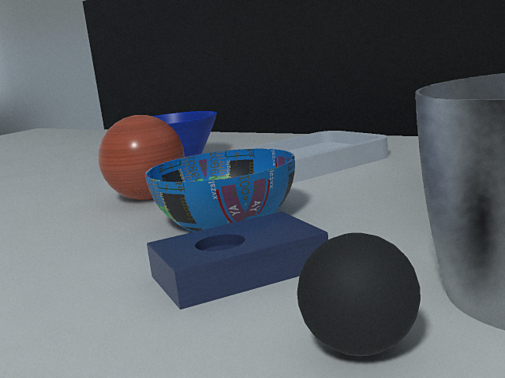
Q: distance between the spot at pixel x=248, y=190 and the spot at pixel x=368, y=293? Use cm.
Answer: 16.7 centimetres
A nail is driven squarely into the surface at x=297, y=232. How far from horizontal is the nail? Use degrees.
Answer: 90°
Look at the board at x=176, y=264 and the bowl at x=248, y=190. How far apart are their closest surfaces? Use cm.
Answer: 2.3 centimetres
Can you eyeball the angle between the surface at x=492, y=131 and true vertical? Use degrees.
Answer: 1°
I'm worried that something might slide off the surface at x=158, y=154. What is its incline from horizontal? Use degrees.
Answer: 81°
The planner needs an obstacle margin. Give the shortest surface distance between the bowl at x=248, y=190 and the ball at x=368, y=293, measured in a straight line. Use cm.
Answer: 12.6 centimetres
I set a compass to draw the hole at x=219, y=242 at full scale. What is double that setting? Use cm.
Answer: 2.5 centimetres
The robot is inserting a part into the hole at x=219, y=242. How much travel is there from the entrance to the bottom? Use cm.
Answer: 0.6 centimetres
